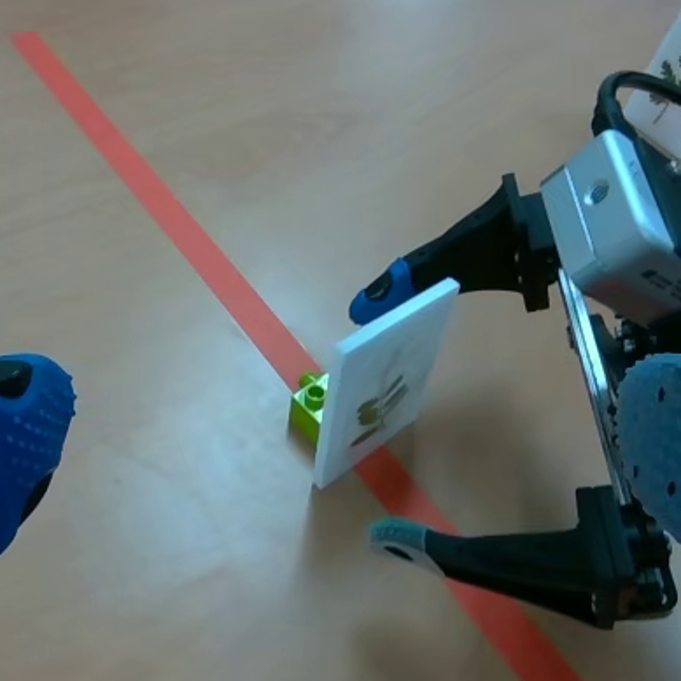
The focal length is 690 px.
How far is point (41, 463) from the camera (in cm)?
10.3
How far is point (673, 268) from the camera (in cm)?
16.8
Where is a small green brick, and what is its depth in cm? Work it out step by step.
Location: (307, 405)
Opposite edges: (301, 436), (312, 374)
Span in the image = √((312 - 301)² + (436 - 374)²) = 63 px
True span ≈ 2.8 cm
Depth = focal length · true span / span in the image = 690 · 2.8 / 63 = 30.7 cm
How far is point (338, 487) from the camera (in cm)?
29.8
